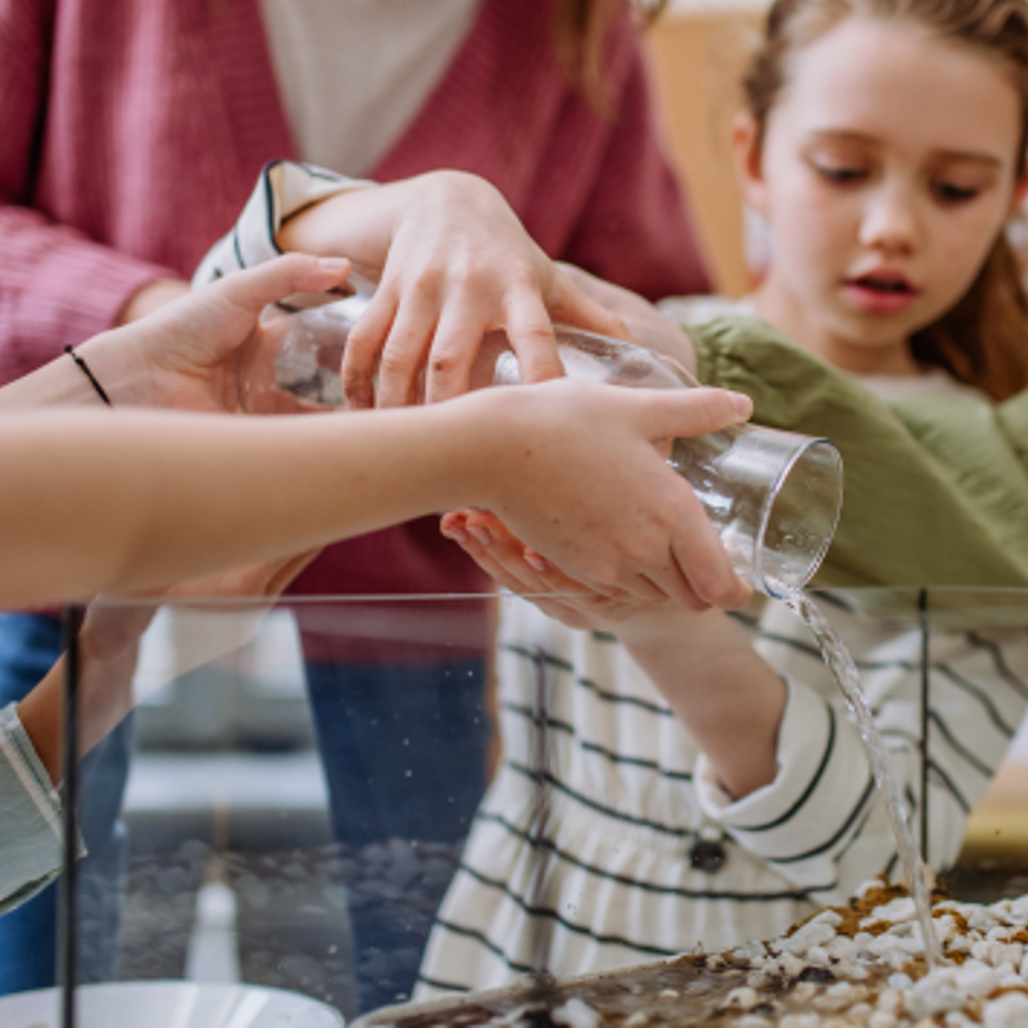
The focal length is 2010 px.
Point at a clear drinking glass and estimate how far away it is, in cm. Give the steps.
Location: (722, 464)
Opposite edges: (264, 325), (838, 511)
Size in pixels = √((838 − 264)² + (511 − 325)²) = 603 px
Physical size ≈ 25.0 cm
Depth = focal length × physical size / size in pixels = 2010 × 25.0 / 603 = 83.3 cm
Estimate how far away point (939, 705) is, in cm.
92.5
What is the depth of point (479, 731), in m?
0.82
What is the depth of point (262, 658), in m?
0.78
